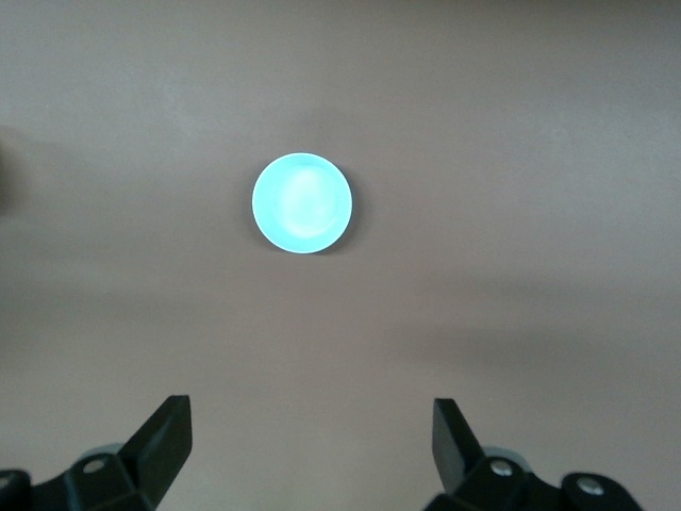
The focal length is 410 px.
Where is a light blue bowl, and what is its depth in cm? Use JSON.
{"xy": [301, 192], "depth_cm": 52.8}
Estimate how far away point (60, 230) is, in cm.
55.9
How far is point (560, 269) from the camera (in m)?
0.537
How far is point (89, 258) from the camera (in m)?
0.564
